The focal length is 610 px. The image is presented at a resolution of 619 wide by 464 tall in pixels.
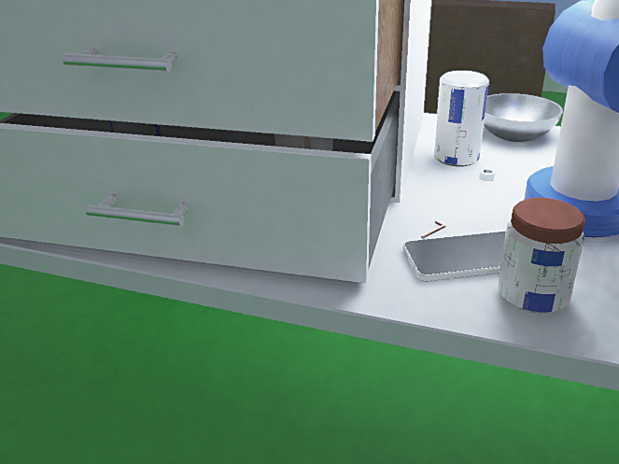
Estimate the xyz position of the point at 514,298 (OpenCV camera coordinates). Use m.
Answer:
(0.195, 0.063, 0.572)

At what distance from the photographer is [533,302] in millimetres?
563

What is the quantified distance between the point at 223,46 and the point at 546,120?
0.55 metres

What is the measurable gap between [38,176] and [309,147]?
0.29 meters

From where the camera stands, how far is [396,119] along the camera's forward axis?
73.6cm

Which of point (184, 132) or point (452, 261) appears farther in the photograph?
point (184, 132)

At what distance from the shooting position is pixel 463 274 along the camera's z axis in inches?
24.59

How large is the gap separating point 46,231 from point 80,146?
12.8cm

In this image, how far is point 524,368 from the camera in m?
0.55

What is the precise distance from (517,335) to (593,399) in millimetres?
1011

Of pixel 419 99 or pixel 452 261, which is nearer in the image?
pixel 452 261

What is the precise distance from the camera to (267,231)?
60.8 centimetres

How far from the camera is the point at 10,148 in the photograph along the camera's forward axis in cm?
63.8

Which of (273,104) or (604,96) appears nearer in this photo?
(273,104)

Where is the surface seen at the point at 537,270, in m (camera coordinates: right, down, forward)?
(0.207, 0.035, 0.545)

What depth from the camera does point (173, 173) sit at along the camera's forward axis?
602 millimetres

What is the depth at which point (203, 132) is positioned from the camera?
3.040ft
